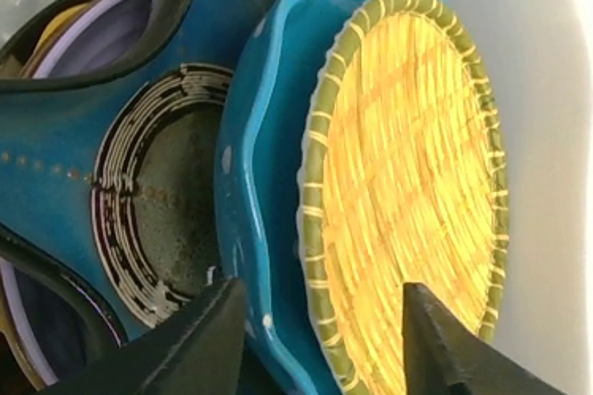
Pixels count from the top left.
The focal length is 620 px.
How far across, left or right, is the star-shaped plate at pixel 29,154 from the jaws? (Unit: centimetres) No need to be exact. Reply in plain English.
Measured left/right from the fingertips, the star-shaped plate at pixel 29,154 sits 8 cm left.
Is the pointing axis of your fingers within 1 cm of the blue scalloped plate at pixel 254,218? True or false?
False.
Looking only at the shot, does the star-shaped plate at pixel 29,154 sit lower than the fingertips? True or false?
False.
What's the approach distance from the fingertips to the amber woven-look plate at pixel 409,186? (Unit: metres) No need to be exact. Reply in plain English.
The remaining forward travel before the fingers are even with the amber woven-look plate at pixel 409,186 is 0.10 m.
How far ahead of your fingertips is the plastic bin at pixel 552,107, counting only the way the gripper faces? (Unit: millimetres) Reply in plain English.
The forward distance from the fingertips along the tool axis to the plastic bin at pixel 552,107 is 162 mm.
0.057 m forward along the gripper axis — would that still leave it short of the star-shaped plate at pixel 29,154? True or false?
False.
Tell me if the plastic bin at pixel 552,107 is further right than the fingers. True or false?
True.
